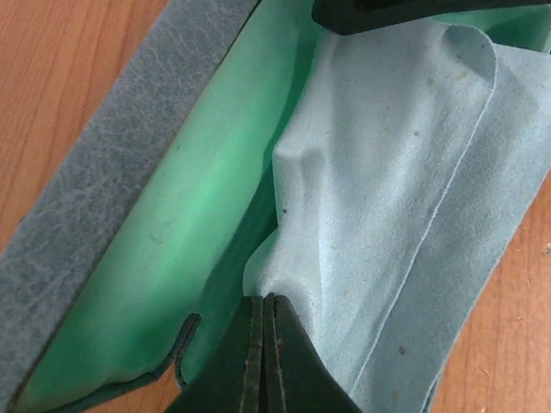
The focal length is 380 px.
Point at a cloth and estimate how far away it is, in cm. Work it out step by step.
Location: (415, 152)
Edges: (278, 142), (499, 255)
Apparent span = sqrt((499 - 278)^2 + (255 - 142)^2) = 248 px
Actual span: about 7.4 cm
Depth = focal length * actual span / apparent span = 380 * 7.4 / 248 = 11.3 cm
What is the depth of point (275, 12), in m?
0.107
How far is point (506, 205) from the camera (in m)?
0.114
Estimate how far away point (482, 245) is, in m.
0.111
